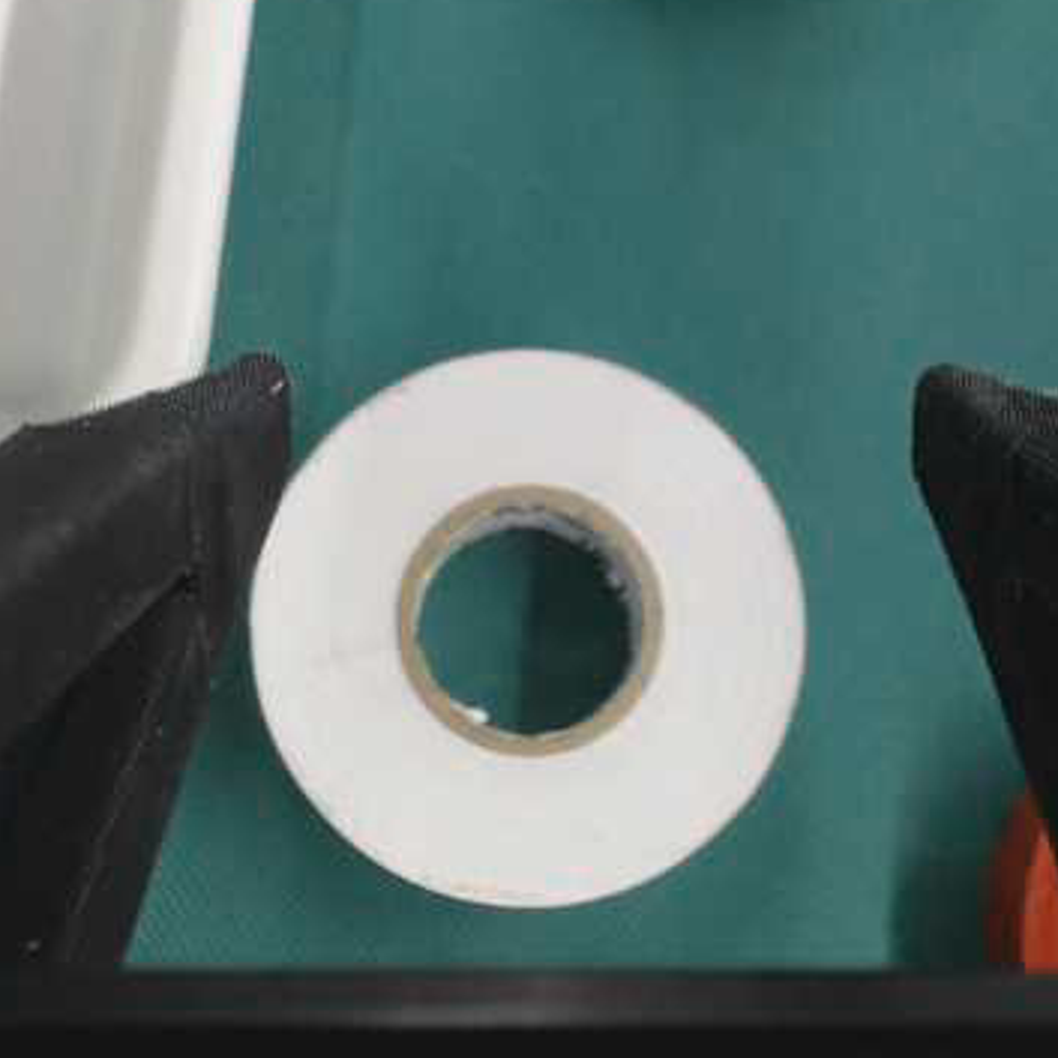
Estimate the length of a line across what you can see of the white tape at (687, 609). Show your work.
Physical size ≈ 7.5 cm
Opposite edges: (527, 352), (527, 906)
Size in pixels = 906 − 352 = 554 px
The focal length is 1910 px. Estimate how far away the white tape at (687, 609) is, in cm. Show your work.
Depth = focal length × physical size / size in pixels = 1910 × 7.5 / 554 = 25.9 cm
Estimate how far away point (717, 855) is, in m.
0.271
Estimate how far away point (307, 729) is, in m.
0.251
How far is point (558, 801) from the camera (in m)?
0.252
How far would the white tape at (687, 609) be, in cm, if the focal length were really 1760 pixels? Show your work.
Depth = focal length × physical size / size in pixels = 1760 × 7.5 / 554 = 23.8 cm
